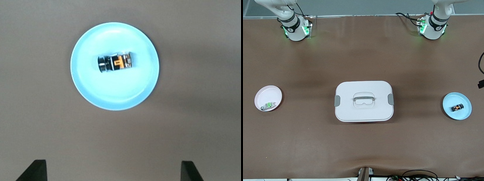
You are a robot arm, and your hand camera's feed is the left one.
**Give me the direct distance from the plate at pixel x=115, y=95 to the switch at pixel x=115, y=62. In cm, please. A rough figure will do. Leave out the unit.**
8

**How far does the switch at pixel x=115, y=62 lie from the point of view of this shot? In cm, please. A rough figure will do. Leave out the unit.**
46

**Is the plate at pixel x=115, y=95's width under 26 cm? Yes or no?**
Yes.

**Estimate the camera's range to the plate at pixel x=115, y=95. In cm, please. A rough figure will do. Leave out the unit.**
51

